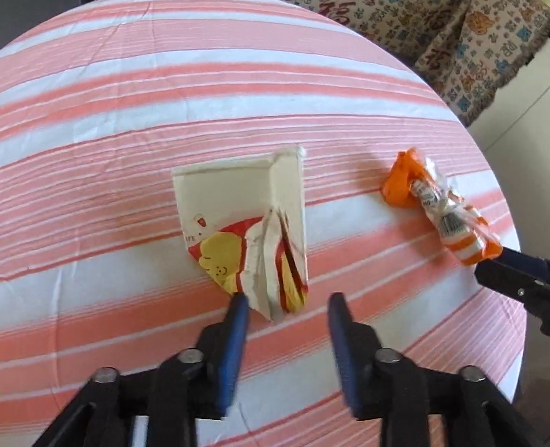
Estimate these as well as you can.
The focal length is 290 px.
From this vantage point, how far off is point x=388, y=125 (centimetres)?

approx. 28.4 centimetres

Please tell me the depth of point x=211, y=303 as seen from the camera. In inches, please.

approx. 6.0 inches

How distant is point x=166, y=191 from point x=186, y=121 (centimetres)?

approx. 6.7 centimetres

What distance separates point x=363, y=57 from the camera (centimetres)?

approx. 35.9 centimetres

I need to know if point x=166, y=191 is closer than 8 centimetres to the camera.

no

